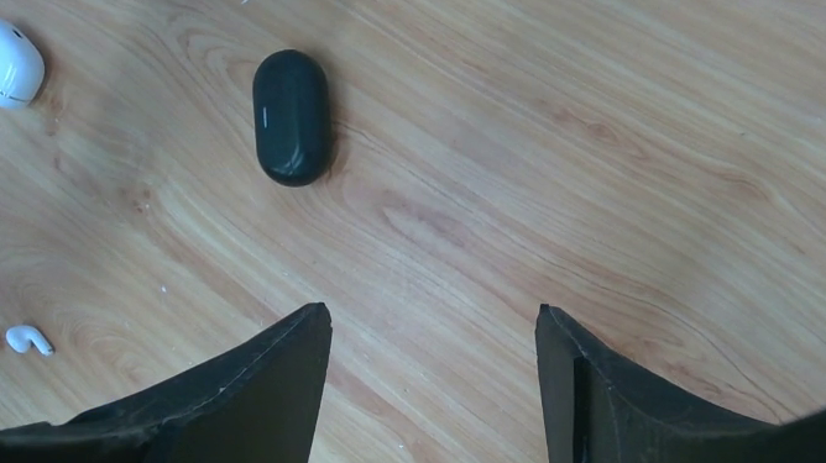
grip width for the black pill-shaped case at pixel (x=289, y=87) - 3.8 centimeters
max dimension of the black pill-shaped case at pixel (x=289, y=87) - 6.6 centimeters
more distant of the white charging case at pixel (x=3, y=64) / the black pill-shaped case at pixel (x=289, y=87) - The white charging case
